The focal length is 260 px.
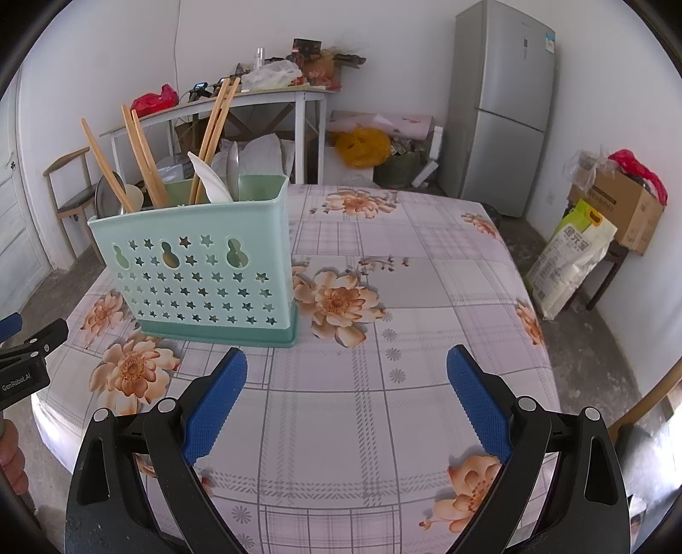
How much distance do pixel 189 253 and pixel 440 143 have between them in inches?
79.98

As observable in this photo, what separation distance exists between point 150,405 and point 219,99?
27.5cm

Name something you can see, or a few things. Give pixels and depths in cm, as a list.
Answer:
- table (405, 298): 29.8 cm

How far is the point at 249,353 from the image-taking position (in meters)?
0.227

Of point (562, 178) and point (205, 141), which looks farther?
point (562, 178)

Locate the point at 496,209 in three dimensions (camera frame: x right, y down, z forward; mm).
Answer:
(1056, -503, 1613)

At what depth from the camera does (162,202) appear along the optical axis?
171 mm

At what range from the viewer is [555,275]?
0.853 metres

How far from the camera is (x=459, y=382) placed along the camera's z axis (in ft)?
0.296

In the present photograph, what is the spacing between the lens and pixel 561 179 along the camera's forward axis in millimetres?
1226

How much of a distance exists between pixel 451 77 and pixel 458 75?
0.494 feet

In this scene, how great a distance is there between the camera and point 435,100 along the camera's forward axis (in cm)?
166.5

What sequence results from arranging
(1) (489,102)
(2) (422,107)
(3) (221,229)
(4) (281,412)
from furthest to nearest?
(2) (422,107) → (1) (489,102) → (4) (281,412) → (3) (221,229)

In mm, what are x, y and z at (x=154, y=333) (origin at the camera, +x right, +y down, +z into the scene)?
(-210, 58, 222)

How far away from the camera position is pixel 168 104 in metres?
0.874

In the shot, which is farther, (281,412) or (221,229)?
(281,412)

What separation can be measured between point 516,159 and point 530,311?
163.4cm

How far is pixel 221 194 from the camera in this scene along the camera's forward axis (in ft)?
0.495
